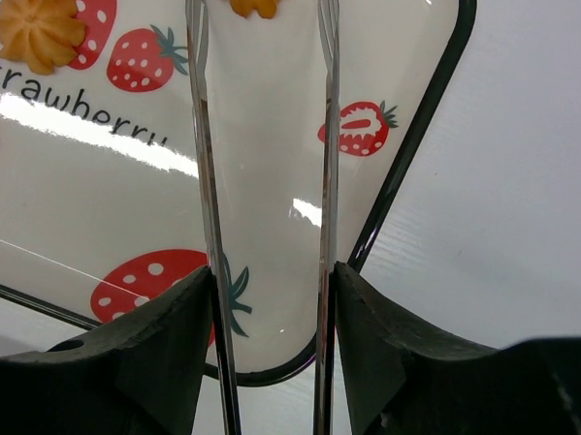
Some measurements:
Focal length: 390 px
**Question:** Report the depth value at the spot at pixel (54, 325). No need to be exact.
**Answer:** About 21 centimetres.

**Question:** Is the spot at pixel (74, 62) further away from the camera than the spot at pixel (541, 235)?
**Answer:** Nope.

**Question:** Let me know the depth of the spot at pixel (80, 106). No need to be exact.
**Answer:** About 20 centimetres.

